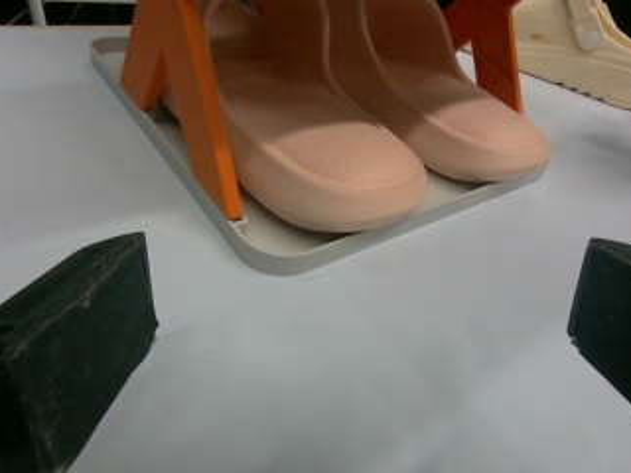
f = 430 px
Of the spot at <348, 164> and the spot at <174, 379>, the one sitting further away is the spot at <348, 164>.
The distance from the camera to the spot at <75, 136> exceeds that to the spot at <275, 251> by 1.7 inches.
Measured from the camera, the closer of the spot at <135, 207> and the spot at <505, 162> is the spot at <135, 207>.
